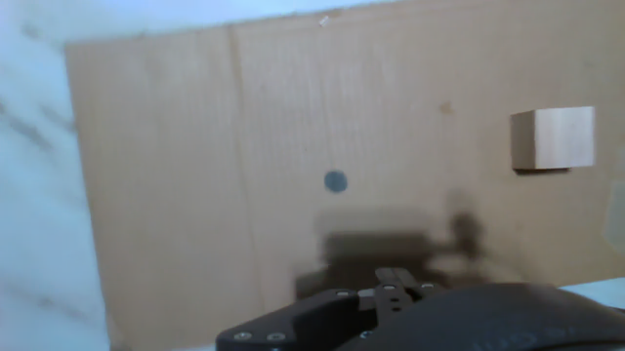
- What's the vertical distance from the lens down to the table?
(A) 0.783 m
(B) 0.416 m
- (B)
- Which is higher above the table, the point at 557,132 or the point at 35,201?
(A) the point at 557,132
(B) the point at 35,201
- (A)
